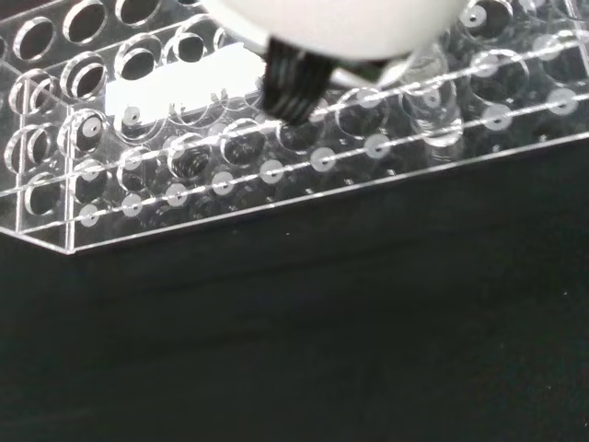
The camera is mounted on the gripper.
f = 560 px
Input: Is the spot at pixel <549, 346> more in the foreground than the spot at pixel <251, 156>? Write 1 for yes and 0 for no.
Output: 1
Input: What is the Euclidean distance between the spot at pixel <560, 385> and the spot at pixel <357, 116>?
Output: 12.9 cm
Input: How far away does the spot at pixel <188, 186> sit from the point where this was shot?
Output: Roughly 26.2 cm.
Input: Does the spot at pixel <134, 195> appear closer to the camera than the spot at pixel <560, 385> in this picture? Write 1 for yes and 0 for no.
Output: 0
